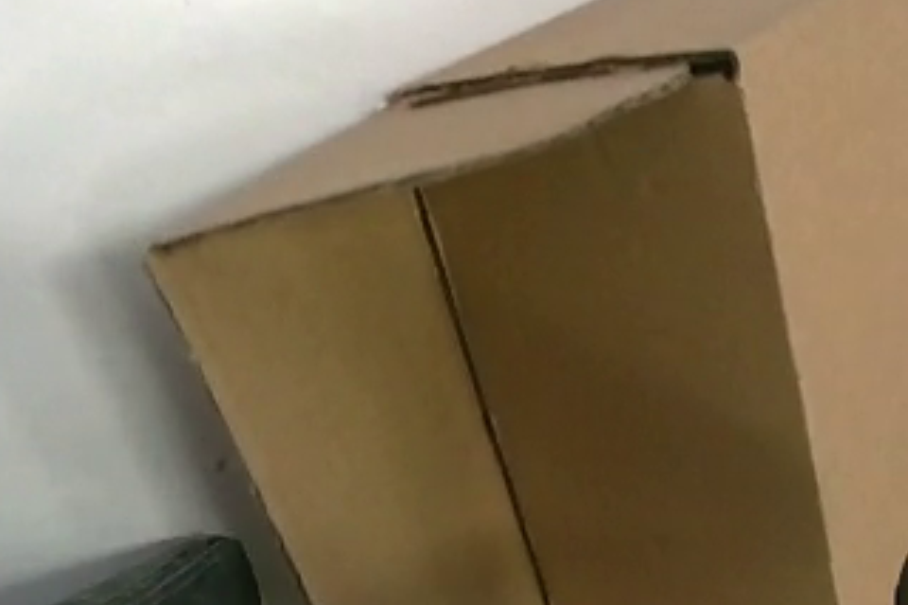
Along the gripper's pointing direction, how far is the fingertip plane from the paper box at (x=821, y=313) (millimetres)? Approx. 30 millimeters.
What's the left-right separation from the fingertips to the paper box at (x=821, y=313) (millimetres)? Right 34 millimeters.
